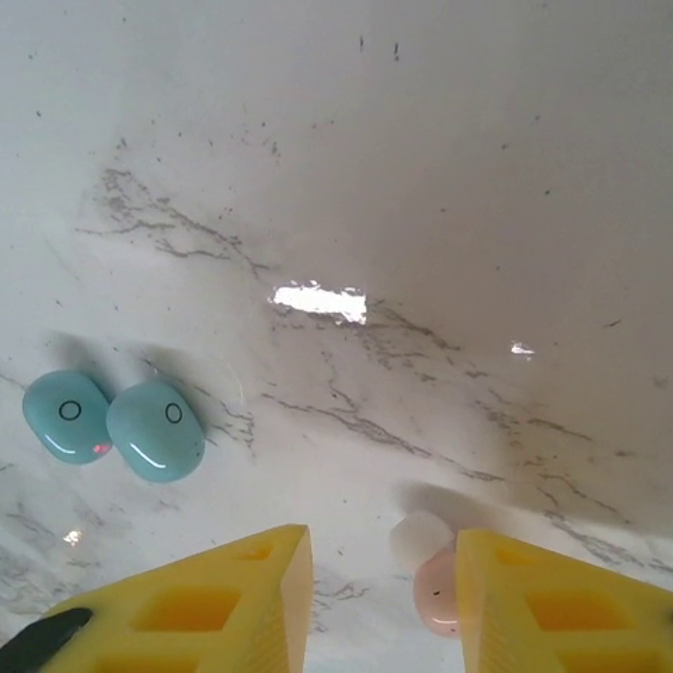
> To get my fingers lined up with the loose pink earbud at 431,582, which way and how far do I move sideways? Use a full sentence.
Measured left/right from the fingertips, the loose pink earbud at 431,582 sits 8 millimetres right.
